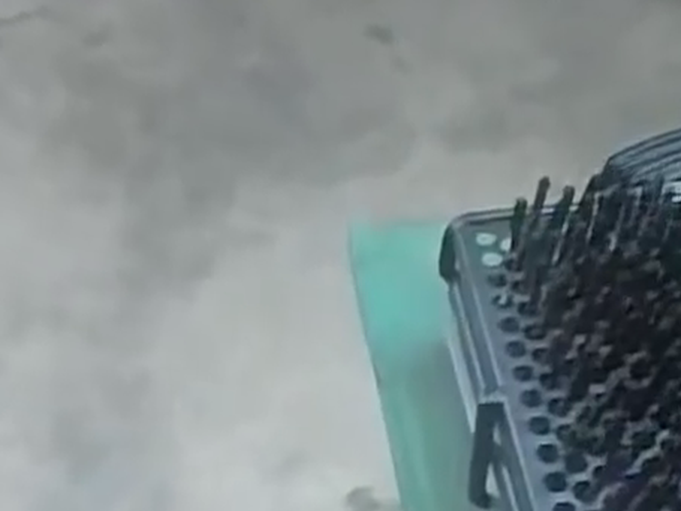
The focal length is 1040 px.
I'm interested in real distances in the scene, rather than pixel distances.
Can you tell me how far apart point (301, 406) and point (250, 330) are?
0.382 feet

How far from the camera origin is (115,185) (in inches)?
58.02

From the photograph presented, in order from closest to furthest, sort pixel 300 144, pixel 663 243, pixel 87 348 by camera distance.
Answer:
pixel 663 243 → pixel 87 348 → pixel 300 144

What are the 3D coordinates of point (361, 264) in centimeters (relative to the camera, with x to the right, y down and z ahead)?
(1.2, 0.5, 52.7)

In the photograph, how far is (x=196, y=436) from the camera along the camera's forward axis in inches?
47.25

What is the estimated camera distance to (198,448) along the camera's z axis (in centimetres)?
119.3

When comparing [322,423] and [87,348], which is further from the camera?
[87,348]

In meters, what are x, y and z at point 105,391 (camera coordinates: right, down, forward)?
(-0.264, 0.158, 1.261)

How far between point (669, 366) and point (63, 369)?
3.515 feet

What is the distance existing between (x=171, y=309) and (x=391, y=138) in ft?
1.421

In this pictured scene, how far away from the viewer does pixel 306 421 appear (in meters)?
1.179

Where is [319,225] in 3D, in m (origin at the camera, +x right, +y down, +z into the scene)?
(-0.022, -0.036, 1.282)

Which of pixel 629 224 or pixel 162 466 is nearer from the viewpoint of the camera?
pixel 629 224

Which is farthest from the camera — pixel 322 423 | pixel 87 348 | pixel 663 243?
pixel 87 348

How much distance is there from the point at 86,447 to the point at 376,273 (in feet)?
2.640

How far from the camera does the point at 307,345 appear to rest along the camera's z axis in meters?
1.210

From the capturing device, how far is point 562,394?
36.5 cm

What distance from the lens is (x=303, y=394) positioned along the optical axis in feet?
3.913

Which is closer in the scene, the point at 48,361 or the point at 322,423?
the point at 322,423

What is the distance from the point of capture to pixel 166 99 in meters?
1.700

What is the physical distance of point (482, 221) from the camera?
0.427 metres

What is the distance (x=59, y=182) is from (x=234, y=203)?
0.756ft

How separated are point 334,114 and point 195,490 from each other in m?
0.616
